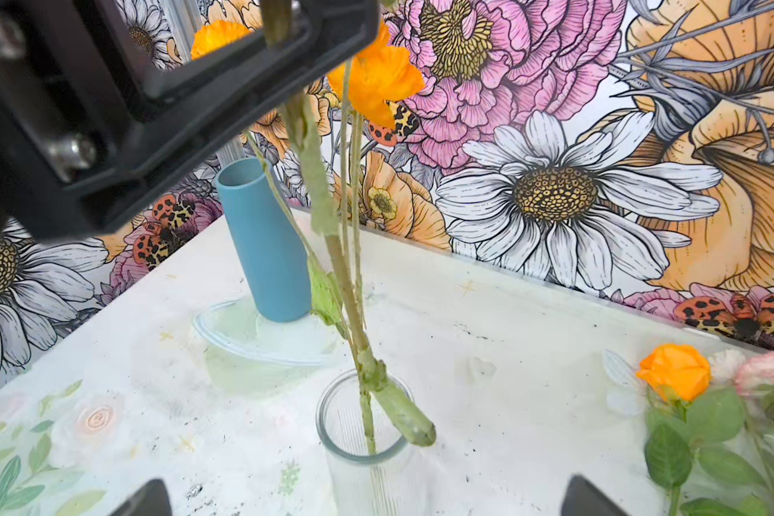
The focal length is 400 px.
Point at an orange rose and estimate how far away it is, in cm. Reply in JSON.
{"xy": [675, 368], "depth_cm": 43.2}
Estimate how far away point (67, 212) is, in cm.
8.1
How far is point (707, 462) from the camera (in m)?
0.382
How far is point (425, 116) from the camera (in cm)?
57.6
